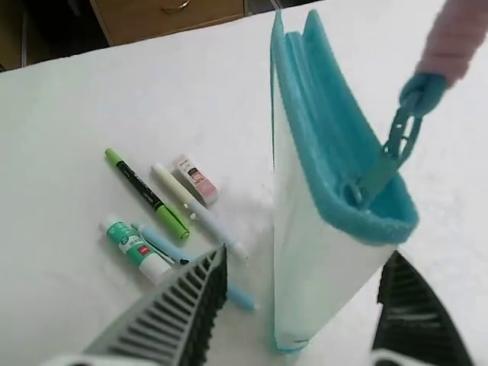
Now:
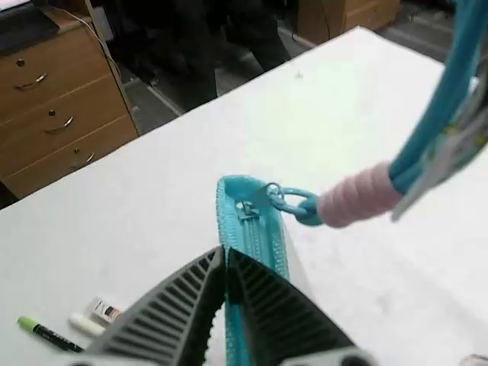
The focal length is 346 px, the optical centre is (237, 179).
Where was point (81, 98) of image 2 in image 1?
out of view
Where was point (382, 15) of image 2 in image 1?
out of view
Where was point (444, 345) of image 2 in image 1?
out of view
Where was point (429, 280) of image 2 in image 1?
out of view
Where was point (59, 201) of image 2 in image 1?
[173, 51]
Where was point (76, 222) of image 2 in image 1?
[184, 77]
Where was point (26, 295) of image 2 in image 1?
[117, 129]
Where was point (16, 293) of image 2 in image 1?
[108, 124]
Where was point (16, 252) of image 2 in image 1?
[119, 85]
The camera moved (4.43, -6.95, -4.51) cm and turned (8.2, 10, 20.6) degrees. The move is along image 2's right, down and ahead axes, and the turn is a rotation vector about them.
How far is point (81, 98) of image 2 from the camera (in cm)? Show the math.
Same point in image 1: out of view, so can't triangulate
Estimated depth ≈ 108.2 cm
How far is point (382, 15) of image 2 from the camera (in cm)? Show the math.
Same point in image 1: out of view, so can't triangulate
Estimated depth ≈ 155.0 cm
